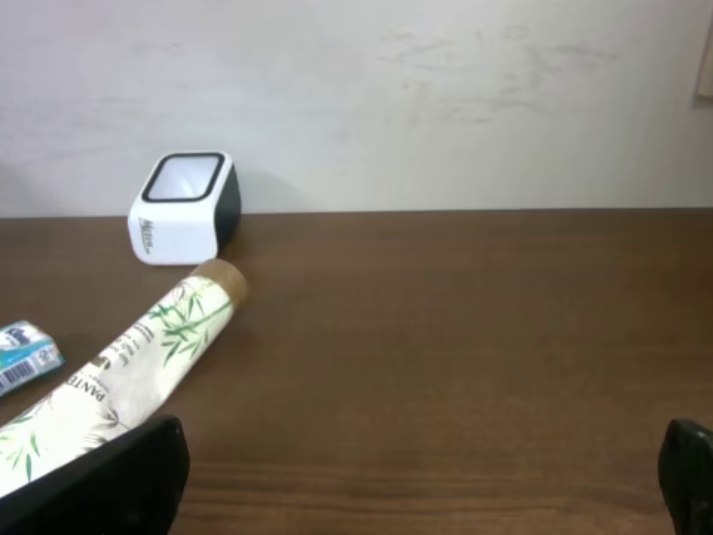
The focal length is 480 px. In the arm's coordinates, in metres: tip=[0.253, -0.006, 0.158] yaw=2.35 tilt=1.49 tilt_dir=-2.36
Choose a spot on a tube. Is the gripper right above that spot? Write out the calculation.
Tube: pixel (116, 391)
Spot straight below the gripper: below the picture
Error right in the picture ≈ -0.192 m
Error up in the picture ≈ 0.154 m
Picture right, in the arm's axes = (cos(yaw), sin(yaw)) = (cos(2.35), sin(2.35)) = (-0.703, 0.711)
Picture up, in the arm's axes = (-sin(yaw), cos(yaw)) = (-0.711, -0.703)
Move = error right × picture right + error up × picture up = -0.192 × (-0.703, 0.711) + 0.154 × (-0.711, -0.703) = (0.025, -0.245) m
Goal = tip + move = (0.253, -0.006) + (0.025, -0.245) = (0.278, -0.251) m
Length of the move = √(0.025² + (-0.245)²) = 0.246 m
Lined up (within 0.02 m)? 0.246 ≥ 0.02, so no
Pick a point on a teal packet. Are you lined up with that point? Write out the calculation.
Teal packet: pixel (6, 357)
Spot straight below the gripper: below the picture
Error right in the picture ≈ -0.301 m
Error up in the picture ≈ 0.200 m
Picture right, in the arm's axes = (cos(yaw), sin(yaw)) = (cos(2.35), sin(2.35)) = (-0.703, 0.711)
Picture up, in the arm's axes = (-sin(yaw), cos(yaw)) = (-0.711, -0.703)
Move = error right × picture right + error up × picture up = -0.301 × (-0.703, 0.711) + 0.200 × (-0.711, -0.703) = (0.069, -0.355) m
Goal = tip + move = (0.253, -0.006) + (0.069, -0.355) = (0.322, -0.361) m
Length of the move = √(0.069² + (-0.355)²) = 0.362 m
Lined up (within 0.02 m)? 0.362 ≥ 0.02, so no
